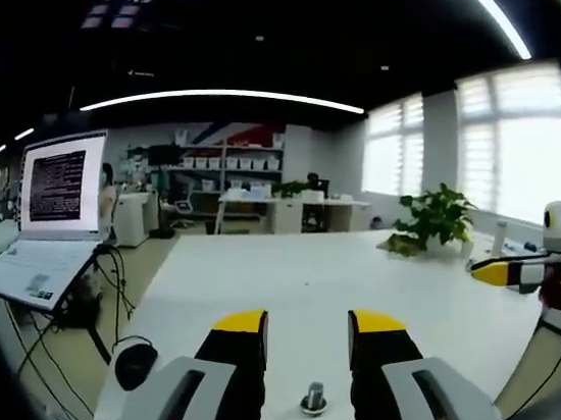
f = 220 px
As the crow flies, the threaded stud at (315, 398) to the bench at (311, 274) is 20 inches.
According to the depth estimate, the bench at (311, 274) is 28 inches from the camera.
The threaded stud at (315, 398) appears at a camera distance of 8 inches.
